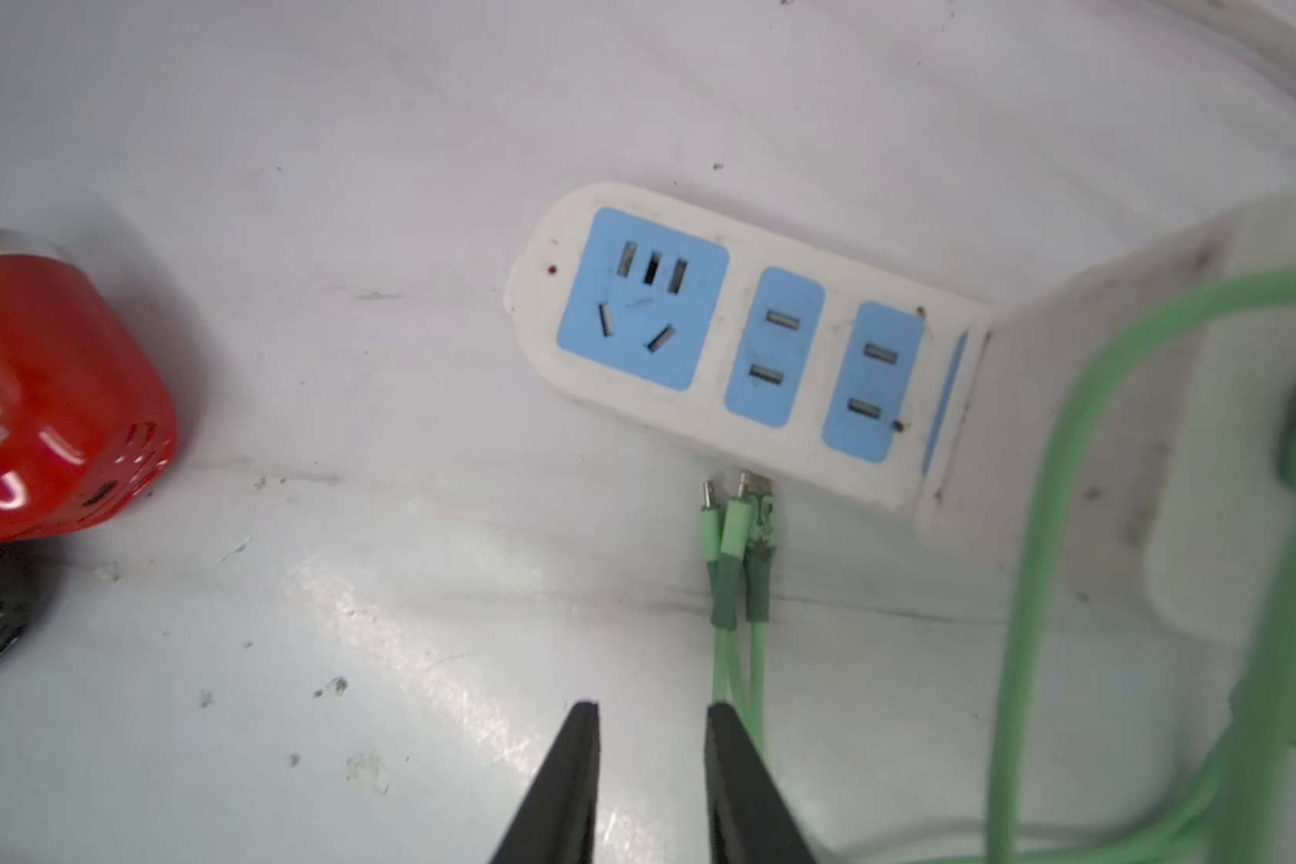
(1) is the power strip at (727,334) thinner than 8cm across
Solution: Yes.
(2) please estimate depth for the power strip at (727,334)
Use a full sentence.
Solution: The power strip at (727,334) is at a depth of 12.3cm.
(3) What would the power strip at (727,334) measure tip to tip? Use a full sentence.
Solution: Tip to tip, the power strip at (727,334) measures about 11.1cm.
